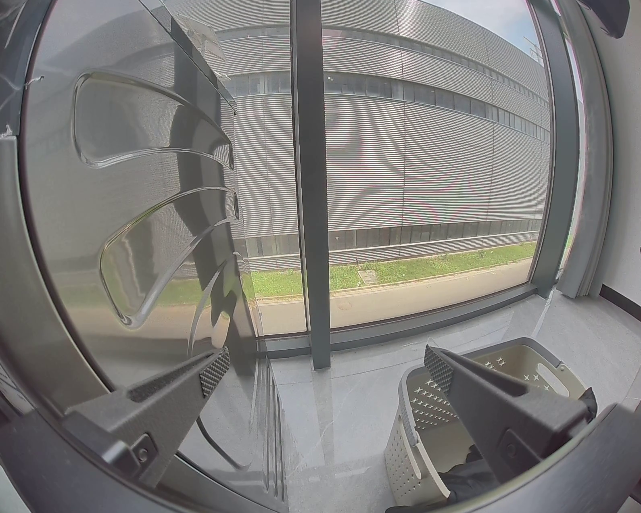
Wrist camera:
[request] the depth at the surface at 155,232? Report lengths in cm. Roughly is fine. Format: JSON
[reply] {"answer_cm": 11}
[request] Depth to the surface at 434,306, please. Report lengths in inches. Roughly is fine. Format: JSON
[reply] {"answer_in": 37}
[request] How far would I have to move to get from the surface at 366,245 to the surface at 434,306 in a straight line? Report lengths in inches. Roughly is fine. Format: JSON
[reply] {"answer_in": 21}
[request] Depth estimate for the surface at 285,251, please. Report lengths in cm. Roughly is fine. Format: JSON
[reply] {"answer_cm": 71}
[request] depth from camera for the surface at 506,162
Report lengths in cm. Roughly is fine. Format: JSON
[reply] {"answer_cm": 72}
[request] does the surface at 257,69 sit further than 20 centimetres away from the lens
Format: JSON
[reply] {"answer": true}
